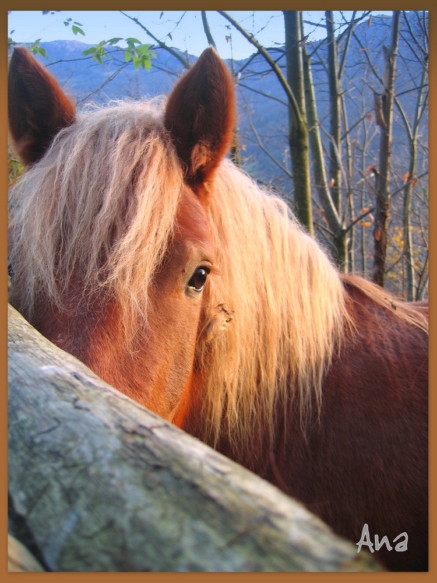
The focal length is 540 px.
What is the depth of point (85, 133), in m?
1.01
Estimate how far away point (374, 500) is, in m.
1.04
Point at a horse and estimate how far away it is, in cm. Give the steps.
Location: (218, 302)
Edges: (11, 58), (424, 568)
Span in pixels = √((424 - 11)² + (568 - 58)²) = 656 px
True span ≈ 128.3 cm
Distance = focal length × true span / span in pixels = 540 × 128.3 / 656 = 105.6 cm
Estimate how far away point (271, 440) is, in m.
1.10
